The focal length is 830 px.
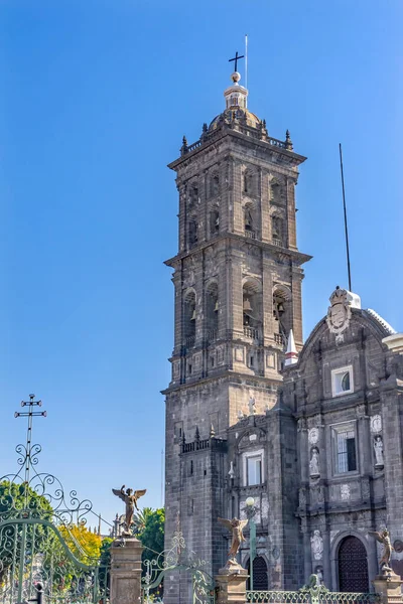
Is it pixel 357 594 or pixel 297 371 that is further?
pixel 297 371

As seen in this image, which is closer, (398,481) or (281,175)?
(398,481)

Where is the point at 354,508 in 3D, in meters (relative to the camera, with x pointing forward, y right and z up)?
(35.66, 6.60, -8.95)

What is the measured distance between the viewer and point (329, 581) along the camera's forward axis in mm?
36000

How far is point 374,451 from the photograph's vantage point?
3538 centimetres

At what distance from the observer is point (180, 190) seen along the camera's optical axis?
185 feet

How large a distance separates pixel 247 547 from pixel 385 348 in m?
12.4

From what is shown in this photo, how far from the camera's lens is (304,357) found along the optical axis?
4028 centimetres

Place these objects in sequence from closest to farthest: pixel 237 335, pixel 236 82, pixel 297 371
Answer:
pixel 297 371
pixel 237 335
pixel 236 82

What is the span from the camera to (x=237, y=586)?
20.2 meters

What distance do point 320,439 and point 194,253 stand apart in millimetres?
18154

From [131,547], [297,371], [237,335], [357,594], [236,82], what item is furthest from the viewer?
[236,82]

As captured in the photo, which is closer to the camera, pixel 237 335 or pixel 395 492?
pixel 395 492

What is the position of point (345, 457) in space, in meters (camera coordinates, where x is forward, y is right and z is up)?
(37.25, 6.48, -7.03)

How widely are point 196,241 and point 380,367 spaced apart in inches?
818

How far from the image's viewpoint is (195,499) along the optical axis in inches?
1743

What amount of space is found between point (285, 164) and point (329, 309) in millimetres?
19233

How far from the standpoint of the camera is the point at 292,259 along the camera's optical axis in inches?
2114

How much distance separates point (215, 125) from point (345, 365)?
23.8 meters

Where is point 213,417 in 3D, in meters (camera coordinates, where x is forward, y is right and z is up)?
(47.50, 0.67, -6.64)

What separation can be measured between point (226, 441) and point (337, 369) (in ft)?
27.7

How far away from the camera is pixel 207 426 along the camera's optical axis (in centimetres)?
4772

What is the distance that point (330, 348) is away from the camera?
3909 cm
